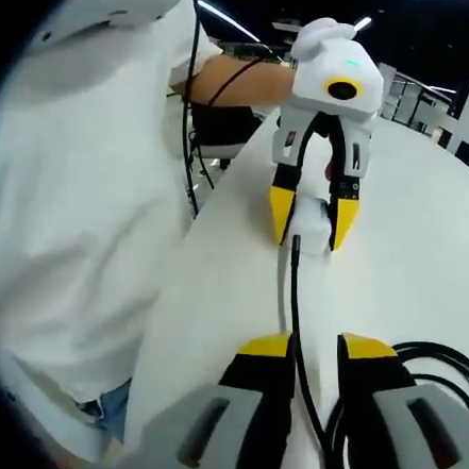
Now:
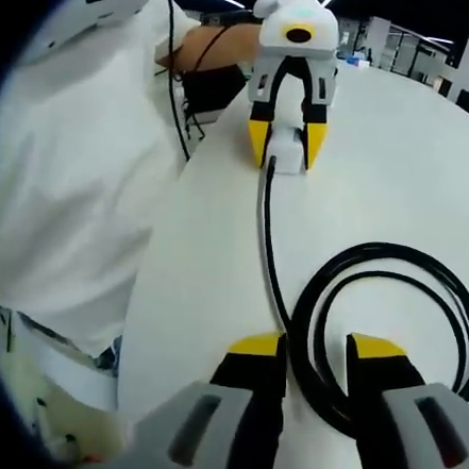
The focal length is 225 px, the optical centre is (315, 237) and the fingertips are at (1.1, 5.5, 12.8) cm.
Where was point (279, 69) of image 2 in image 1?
[309, 126]
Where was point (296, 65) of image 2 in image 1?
[328, 124]
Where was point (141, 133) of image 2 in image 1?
[144, 179]
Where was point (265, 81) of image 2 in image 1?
[292, 139]
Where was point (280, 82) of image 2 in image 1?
[307, 141]
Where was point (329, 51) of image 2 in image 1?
[369, 113]
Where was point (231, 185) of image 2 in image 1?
[245, 260]
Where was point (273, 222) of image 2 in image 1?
[301, 317]
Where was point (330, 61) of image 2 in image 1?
[365, 123]
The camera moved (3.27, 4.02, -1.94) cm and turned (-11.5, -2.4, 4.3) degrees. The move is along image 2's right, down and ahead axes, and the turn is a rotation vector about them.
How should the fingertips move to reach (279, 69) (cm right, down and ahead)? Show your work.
In image 1: (309, 126)
Lens distortion: too large to triangulate
Estimated depth ≈ 18.8 cm
Right of the camera ≈ -3.9 cm
Down from the camera ≈ -17.9 cm
Offset = (right, down, depth) - fingertips = (-3.9, -17.9, 18.8) - (1.1, 5.5, 12.8) = (-5.0, -23.4, 6.0) cm
Between the fingers? no
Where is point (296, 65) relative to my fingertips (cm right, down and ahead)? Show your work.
In image 1: (328, 124)
Lens distortion: too large to triangulate
Estimated depth ≈ 19.7 cm
Right of the camera ≈ -2.2 cm
Down from the camera ≈ -19.4 cm
Offset = (right, down, depth) - fingertips = (-2.2, -19.4, 19.7) - (1.1, 5.5, 12.8) = (-3.3, -24.9, 6.9) cm
Between the fingers? no
